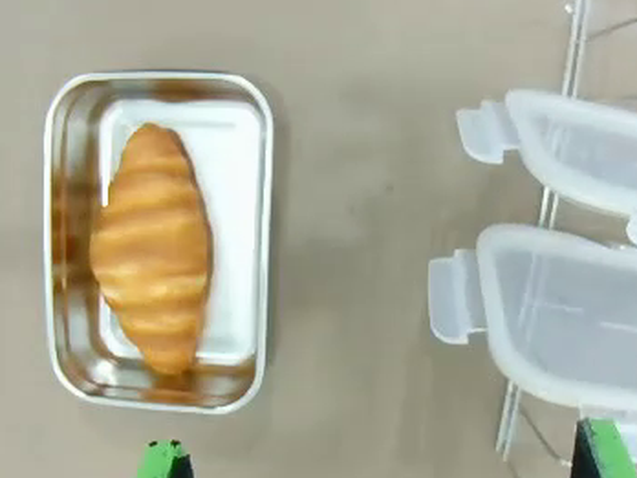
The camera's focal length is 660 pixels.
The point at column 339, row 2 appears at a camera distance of 38 cm.
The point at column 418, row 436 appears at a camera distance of 41 cm.
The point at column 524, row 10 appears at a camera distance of 37 cm.
